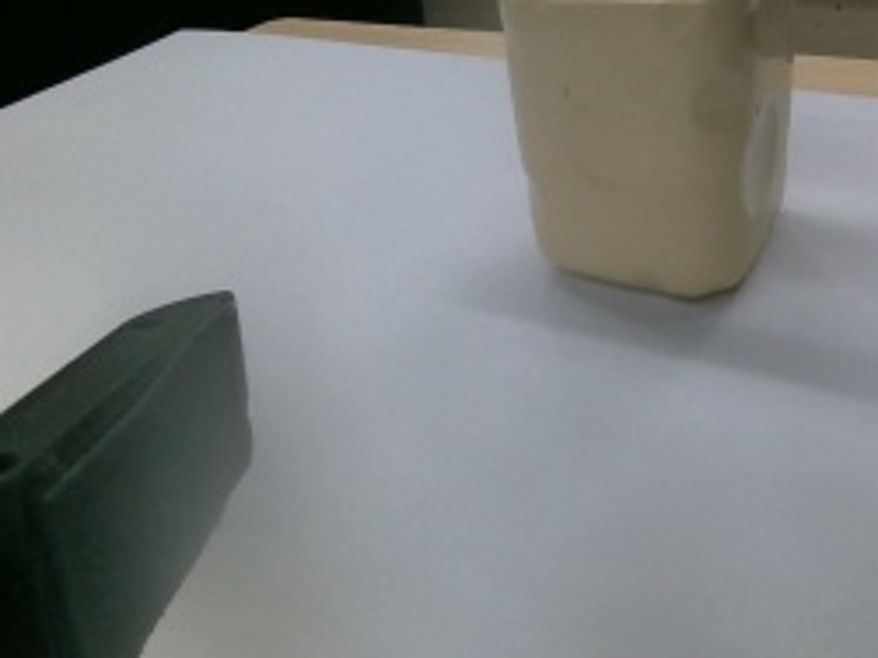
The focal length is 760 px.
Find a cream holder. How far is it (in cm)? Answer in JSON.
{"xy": [655, 113], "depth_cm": 22.7}
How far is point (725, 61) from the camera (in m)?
0.215
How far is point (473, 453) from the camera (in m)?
0.228
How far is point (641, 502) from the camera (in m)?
0.205
